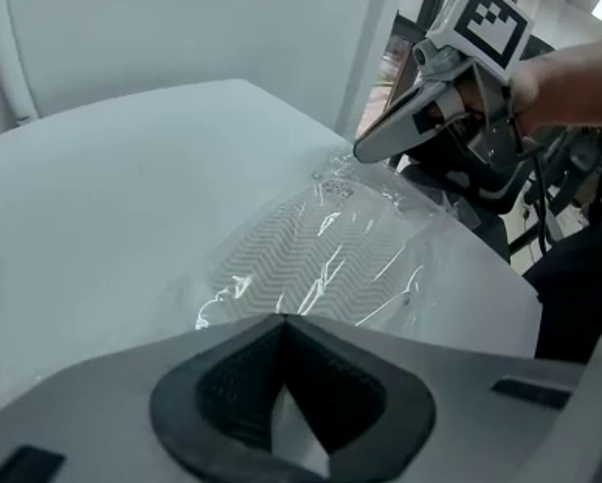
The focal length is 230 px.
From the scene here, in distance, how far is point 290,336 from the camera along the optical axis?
0.104 meters

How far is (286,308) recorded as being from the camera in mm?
154

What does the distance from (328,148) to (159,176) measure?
20.2 centimetres

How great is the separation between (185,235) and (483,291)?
0.261m

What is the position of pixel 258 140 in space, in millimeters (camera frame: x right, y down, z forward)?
(-51, -122, 263)

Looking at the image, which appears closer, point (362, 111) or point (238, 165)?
point (238, 165)

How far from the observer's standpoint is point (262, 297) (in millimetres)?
152

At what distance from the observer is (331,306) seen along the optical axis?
6.32 inches

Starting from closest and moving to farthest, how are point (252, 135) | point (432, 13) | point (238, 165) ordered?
1. point (238, 165)
2. point (252, 135)
3. point (432, 13)

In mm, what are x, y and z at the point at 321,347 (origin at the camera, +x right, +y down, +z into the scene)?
(8, 39, 86)

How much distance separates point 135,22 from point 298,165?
414mm

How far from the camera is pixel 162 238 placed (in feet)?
0.511

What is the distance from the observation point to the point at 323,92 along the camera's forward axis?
680 mm

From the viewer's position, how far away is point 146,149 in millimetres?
212

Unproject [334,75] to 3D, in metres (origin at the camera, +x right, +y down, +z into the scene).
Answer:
(0.119, -0.537, 0.651)

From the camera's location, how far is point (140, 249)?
0.146 metres

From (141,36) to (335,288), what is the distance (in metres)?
0.519

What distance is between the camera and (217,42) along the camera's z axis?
37.4 centimetres

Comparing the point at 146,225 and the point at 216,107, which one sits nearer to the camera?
the point at 146,225

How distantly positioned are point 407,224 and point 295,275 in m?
0.130

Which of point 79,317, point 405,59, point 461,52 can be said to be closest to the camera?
point 79,317

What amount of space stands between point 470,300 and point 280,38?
0.643m

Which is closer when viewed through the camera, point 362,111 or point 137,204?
point 137,204
